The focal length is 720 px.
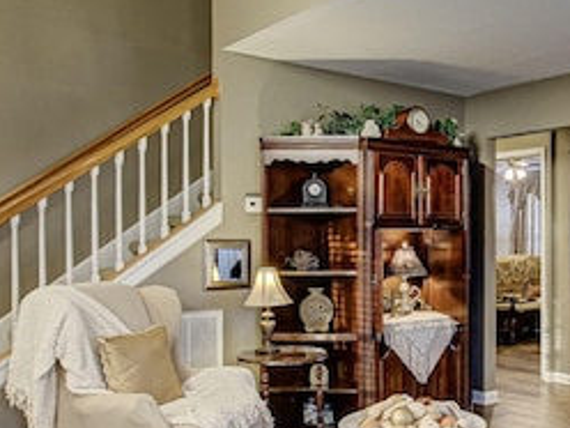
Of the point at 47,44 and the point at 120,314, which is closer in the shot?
the point at 120,314

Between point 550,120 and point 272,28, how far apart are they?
2.05m

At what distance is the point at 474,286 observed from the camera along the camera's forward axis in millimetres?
5588

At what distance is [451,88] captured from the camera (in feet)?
17.9

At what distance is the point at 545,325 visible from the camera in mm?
6390

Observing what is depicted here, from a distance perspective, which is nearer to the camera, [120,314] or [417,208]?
[120,314]

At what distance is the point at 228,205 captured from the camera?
15.1ft

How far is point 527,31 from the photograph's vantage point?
391cm

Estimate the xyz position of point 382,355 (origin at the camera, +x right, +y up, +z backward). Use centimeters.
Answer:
(62, -89, -449)

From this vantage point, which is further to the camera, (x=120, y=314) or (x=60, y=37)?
(x=60, y=37)

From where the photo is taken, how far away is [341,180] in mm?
4878

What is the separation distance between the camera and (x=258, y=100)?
4.83 m

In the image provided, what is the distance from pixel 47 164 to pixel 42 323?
1.82 m

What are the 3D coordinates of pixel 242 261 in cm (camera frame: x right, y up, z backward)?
(-24, -30, -459)

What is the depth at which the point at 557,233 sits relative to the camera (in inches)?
249

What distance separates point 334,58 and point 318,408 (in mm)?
2192

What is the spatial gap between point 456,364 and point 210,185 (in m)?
2.00

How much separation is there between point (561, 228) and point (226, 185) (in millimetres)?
3324

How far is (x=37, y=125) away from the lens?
16.6 ft

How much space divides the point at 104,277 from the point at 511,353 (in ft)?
17.4

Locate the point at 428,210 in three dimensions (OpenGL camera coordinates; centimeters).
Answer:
(95, 3, -472)
